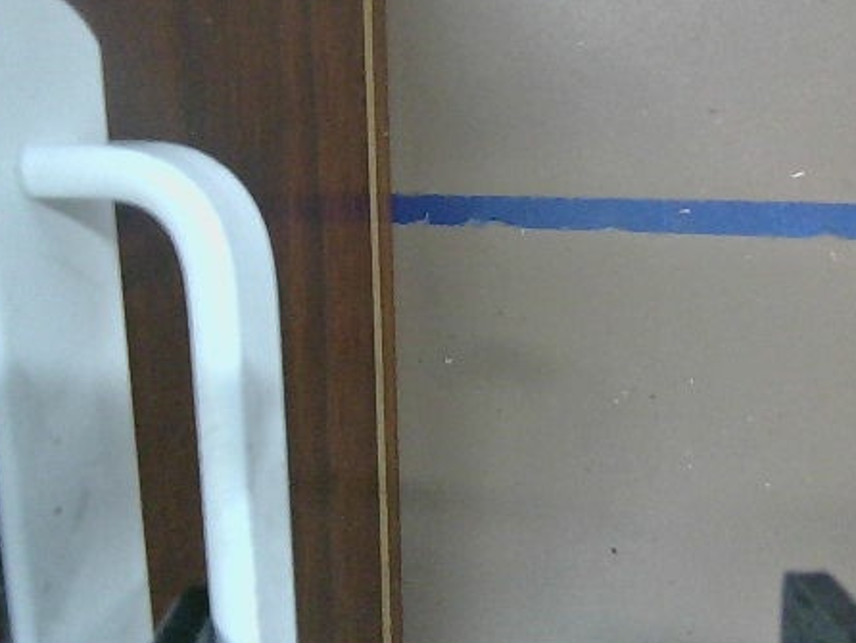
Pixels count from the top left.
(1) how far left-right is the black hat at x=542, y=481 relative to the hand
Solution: black hat not visible
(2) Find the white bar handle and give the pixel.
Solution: x=235, y=384
